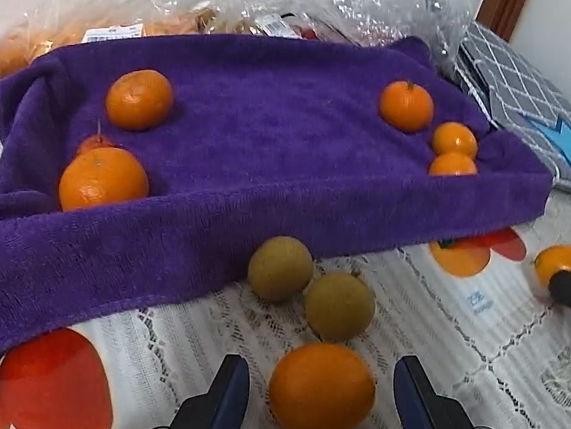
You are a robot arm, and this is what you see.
Pick the farther one: the orange fruit seen at (322,386) or the purple towel seen at (274,140).
purple towel

I'm curious how wide the small brownish-yellow round fruit seen at (281,267) is. Give it in cm. Digits only.
2.6

Which is at less depth: the small brownish-yellow round fruit seen at (281,267) or the round orange seen at (141,98)?
small brownish-yellow round fruit

